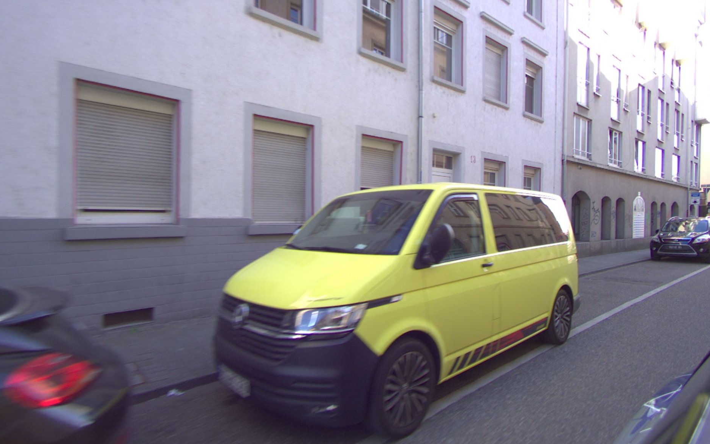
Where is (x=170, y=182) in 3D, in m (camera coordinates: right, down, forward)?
(-2.52, -0.52, 5.12)

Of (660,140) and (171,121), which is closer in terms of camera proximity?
(171,121)

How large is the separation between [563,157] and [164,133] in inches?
497

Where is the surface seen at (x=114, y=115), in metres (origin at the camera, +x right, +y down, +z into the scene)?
(-3.02, -1.29, 4.70)

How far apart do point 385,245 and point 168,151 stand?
12.2 ft

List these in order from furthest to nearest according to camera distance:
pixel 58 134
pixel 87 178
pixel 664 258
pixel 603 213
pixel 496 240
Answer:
pixel 603 213, pixel 664 258, pixel 87 178, pixel 58 134, pixel 496 240

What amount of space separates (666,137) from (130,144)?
25.9 m

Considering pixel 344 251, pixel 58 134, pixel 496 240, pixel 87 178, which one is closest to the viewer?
pixel 344 251

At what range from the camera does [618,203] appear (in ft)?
53.9

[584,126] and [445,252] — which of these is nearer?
[445,252]

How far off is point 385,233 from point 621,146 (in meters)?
18.0

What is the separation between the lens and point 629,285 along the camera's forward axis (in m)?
8.61

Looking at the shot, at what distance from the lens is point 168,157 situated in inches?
200

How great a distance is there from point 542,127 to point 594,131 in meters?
4.36

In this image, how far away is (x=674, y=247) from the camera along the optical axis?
14.0 meters

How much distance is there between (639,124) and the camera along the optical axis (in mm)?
17860

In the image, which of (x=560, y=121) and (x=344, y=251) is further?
(x=560, y=121)

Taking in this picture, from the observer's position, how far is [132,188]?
4.84m

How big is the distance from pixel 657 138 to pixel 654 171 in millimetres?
1764

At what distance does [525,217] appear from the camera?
432cm

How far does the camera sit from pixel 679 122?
22.7 meters

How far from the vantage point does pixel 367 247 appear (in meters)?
2.97

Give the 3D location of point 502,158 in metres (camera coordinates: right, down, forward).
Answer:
(4.10, -1.69, 10.47)
